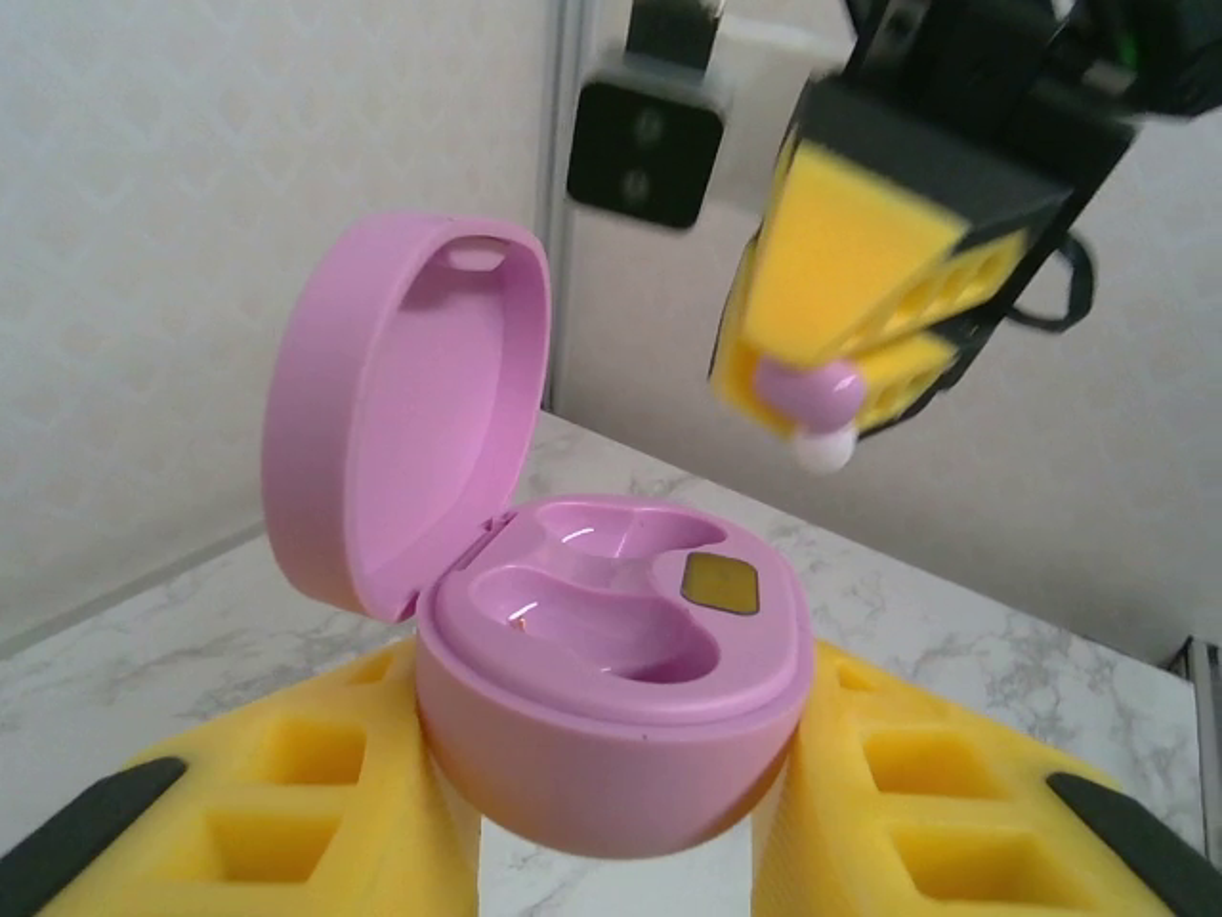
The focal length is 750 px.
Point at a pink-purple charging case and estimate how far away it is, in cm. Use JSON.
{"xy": [613, 717], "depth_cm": 5.9}
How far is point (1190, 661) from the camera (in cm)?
64.3
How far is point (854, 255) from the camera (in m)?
0.13
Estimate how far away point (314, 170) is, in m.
0.60
